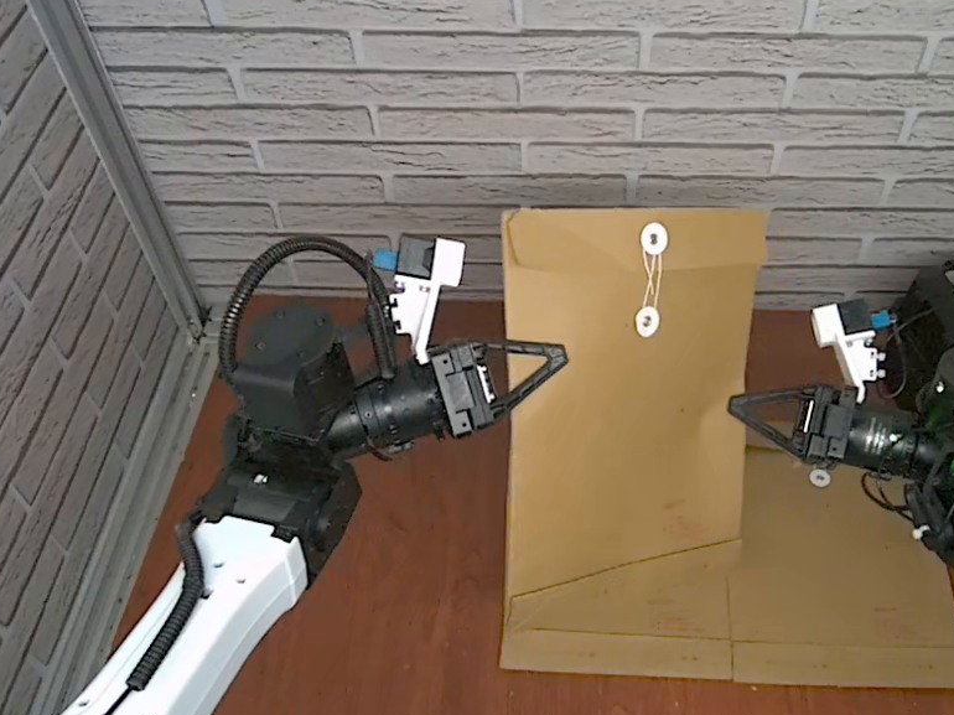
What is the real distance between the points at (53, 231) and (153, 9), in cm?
25.6
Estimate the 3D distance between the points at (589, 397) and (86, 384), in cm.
65.6
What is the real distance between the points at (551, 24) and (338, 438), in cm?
55.9
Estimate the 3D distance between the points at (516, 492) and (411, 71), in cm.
55.3
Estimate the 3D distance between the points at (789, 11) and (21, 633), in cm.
101.5
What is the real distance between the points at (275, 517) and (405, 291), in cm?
18.5
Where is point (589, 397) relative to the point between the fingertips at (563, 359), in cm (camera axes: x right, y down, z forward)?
2.0, 2.8, 0.5
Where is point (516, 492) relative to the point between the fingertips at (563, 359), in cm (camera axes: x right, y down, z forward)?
-3.6, 10.1, 1.3
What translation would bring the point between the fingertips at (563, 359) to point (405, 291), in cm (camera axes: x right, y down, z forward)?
-11.2, -4.7, -3.3
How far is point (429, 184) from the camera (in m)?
1.107
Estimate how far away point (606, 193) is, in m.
1.129
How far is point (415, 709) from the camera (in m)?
0.897
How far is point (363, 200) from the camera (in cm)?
113.1
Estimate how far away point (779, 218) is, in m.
1.155
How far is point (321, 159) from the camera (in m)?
1.088
